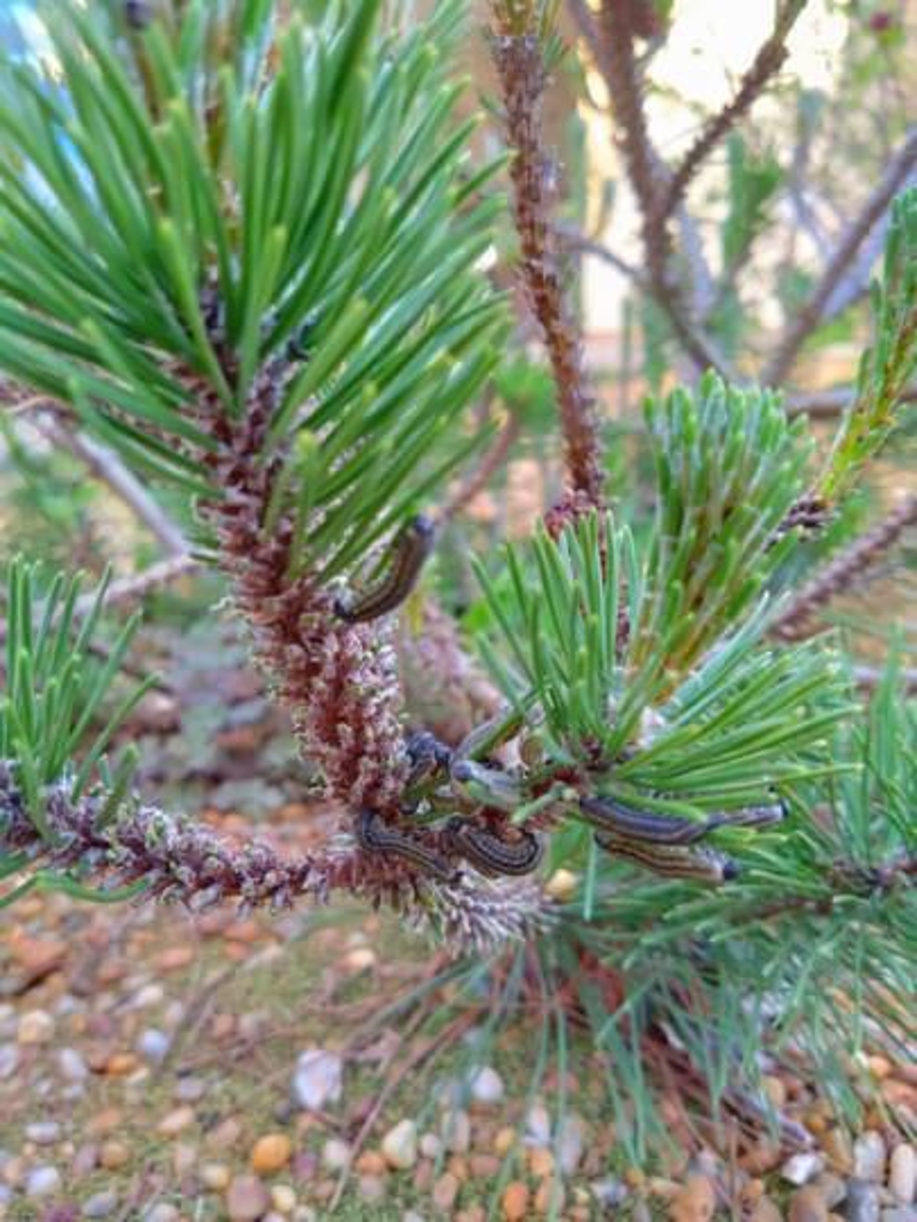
1. Find the distance between the striped caterpillar located at (666, 824) and the camera. Use mm. No need to be exact.
188
2. Estimate the distance from the camera to the point at (175, 881). Use mm. No need to be exact.
216
3. From where this photo was taken, how far away is the pine branch located at (544, 263)? Use mm. No need to be exact.
245
4. please estimate depth for the point at (136, 1042)
Use mm. No need to be exact.
360
